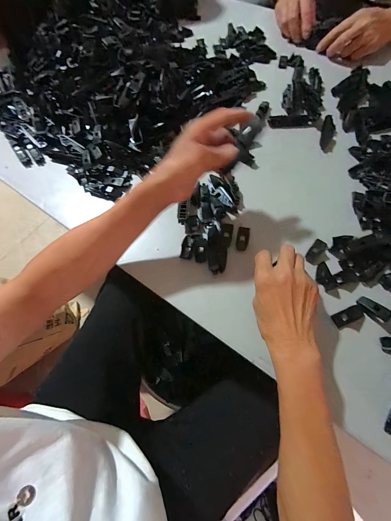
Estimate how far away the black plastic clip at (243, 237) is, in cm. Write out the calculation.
Endpoints: (244, 227), (240, 252)
Real span ~ 4.0 cm
Apparent span = sqrt((244 - 240)**2 + (252 - 227)**2) = 25 px
Focal length ~ 240 px
Depth = focal length * real span / apparent span = 240 * 4.0 / 25 = 38.4 cm
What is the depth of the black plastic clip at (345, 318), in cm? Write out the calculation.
Endpoints: (333, 323), (363, 309)
Real span ~ 4.4 cm
Apparent span = sqrt((363 - 333)**2 + (323 - 309)**2) = 33 px
Depth = focal length * real span / apparent span = 240 * 4.4 / 33 = 32.0 cm
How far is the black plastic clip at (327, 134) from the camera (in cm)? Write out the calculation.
Endpoints: (329, 114), (326, 153)
Real span ~ 7.3 cm
Apparent span = sqrt((329 - 326)**2 + (153 - 114)**2) = 39 px
Depth = focal length * real span / apparent span = 240 * 7.3 / 39 = 44.9 cm
